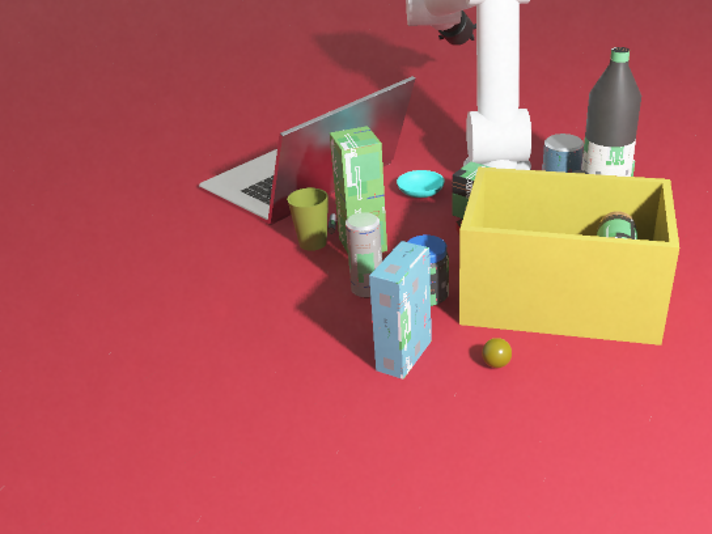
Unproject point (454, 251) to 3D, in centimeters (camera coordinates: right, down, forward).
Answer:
(17.4, -2.7, 138.7)

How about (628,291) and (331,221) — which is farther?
(331,221)

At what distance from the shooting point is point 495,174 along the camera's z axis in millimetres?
1268

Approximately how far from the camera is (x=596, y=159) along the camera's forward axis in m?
1.37

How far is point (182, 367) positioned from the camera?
1.18 meters

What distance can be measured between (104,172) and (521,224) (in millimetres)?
923

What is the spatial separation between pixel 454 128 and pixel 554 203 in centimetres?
59.4

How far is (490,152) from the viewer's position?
151.5 centimetres

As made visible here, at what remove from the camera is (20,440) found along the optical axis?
1083 mm

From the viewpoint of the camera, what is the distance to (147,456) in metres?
1.04

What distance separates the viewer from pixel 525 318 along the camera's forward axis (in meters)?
1.18

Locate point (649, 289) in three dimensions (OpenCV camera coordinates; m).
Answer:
(0.414, 0.032, 1.096)

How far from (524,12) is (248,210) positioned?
1.43 m

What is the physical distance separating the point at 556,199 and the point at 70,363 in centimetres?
78.5

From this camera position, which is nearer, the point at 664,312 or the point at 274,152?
the point at 664,312

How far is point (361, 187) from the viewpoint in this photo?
132.2 cm

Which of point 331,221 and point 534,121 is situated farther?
point 534,121
